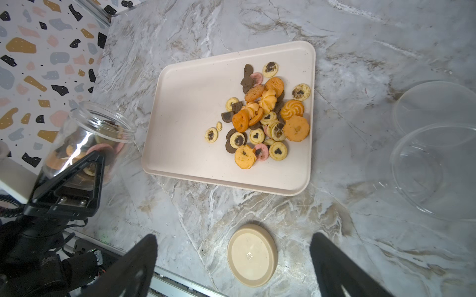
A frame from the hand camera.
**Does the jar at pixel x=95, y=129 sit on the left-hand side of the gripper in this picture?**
Yes.

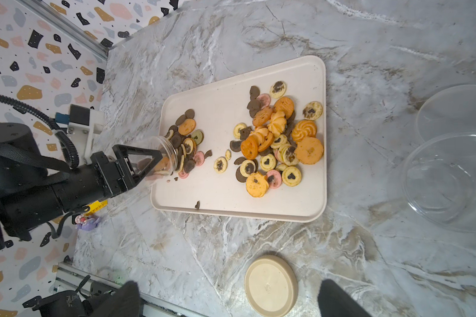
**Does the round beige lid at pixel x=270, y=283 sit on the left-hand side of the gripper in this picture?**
No.

